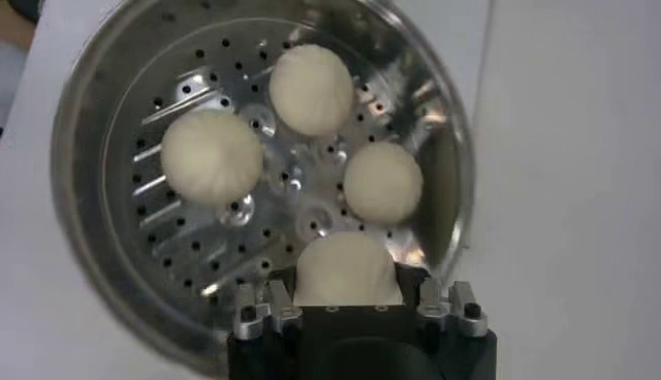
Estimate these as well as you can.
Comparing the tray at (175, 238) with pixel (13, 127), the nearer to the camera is the tray at (175, 238).
